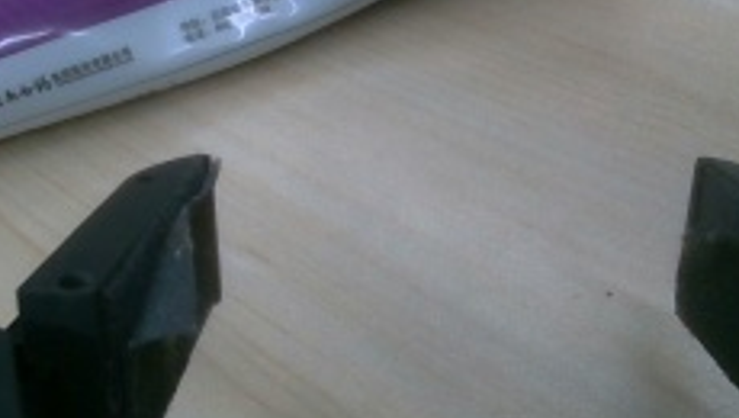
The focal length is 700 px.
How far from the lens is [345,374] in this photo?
12.7 centimetres

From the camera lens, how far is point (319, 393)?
0.127 meters

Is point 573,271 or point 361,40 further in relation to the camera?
point 361,40

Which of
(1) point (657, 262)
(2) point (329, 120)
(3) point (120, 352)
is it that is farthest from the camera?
(2) point (329, 120)

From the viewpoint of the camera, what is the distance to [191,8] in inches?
5.75

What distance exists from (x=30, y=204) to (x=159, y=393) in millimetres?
96

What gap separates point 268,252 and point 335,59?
47 mm

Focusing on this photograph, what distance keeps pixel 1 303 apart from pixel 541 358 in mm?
108

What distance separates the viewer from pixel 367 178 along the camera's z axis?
0.469 feet

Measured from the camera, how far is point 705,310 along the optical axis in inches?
3.48

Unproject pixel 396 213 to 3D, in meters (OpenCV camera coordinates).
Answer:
(0.006, 0.001, 0.139)

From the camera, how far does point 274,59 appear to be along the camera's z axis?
160 millimetres

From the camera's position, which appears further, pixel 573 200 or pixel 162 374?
pixel 573 200

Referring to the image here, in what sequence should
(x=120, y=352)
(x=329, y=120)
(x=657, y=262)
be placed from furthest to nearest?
(x=329, y=120), (x=657, y=262), (x=120, y=352)

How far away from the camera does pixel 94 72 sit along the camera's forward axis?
0.483 ft

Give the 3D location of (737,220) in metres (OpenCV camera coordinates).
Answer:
(0.043, 0.001, 0.080)

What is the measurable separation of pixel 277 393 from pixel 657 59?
101mm

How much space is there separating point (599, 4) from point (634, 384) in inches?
3.21

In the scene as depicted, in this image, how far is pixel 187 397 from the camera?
131 millimetres

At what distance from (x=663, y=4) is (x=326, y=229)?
0.088 metres

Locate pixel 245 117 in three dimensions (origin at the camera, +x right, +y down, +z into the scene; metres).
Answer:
(-0.027, -0.021, 0.155)

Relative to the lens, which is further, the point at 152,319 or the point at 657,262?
the point at 657,262

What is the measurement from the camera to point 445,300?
130 millimetres
